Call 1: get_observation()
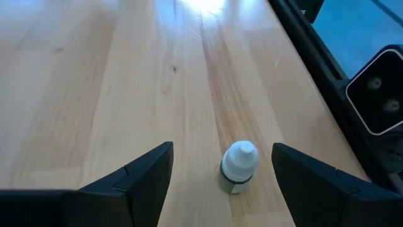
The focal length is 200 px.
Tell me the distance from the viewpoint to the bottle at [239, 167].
About 0.097 meters.

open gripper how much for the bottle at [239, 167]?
About 0.018 meters.

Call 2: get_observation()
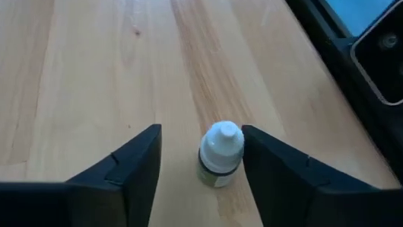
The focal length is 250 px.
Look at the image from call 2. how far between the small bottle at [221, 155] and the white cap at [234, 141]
About 0.007 meters.

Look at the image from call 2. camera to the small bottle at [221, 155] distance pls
About 0.092 meters.

